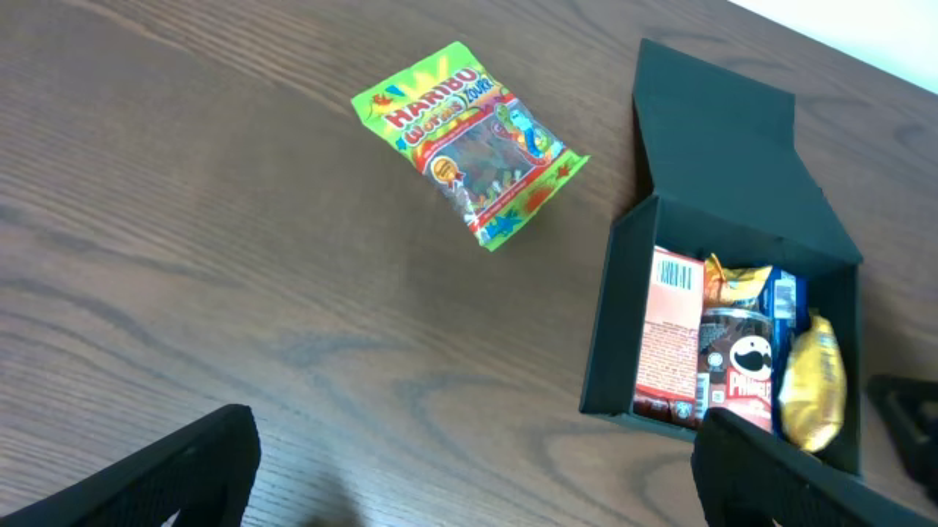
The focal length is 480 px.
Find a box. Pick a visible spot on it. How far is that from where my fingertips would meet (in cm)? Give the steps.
Where the fingertips would meet: pixel (468, 432), depth ~ 9.5 cm
Box: pixel (733, 158), depth ~ 47.3 cm
Forward = object depth - fingertip depth = 47.3 - 9.5 = 37.8 cm
Right of the fingertips ~ 26.1 cm
Down from the fingertips ~ -14.0 cm
Total distance = sqrt(forward**2 + right**2 + down**2) = sqrt(37.8**2 + 26.1**2 + (-14.0)**2) = 48.0 cm
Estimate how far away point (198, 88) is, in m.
0.42
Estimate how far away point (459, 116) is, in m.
0.44
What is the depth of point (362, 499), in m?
0.36
